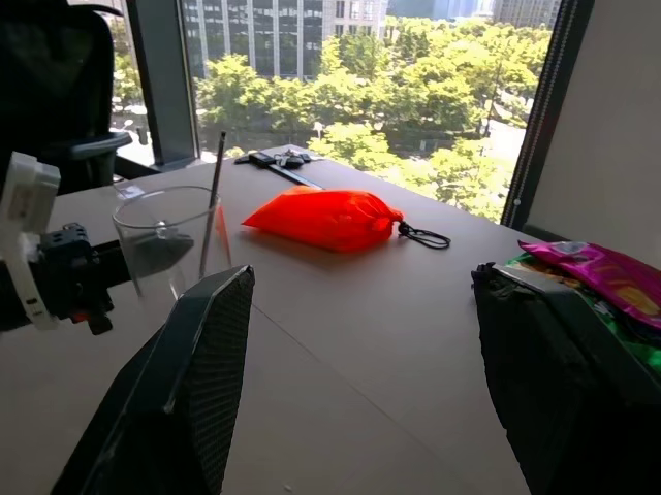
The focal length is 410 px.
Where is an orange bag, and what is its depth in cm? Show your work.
Location: (336, 221)
Opposite edges: (254, 212), (393, 225)
Apparent size = √((393 − 254)² + (225 − 212)²) = 140 px
Actual size ≈ 18.7 cm
Depth = focal length × actual size ÷ apparent size = 410 × 18.7 ÷ 140 = 54.8 cm
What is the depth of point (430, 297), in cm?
46.4
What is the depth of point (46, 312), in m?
0.249
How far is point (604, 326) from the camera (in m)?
0.066
